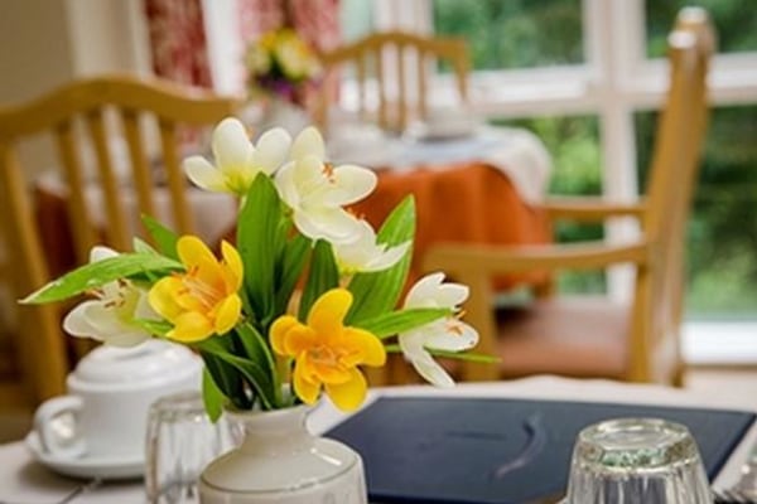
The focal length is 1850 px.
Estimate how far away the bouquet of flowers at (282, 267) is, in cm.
94.6
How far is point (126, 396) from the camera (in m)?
1.263
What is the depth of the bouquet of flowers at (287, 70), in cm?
286.1
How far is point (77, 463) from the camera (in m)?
1.249
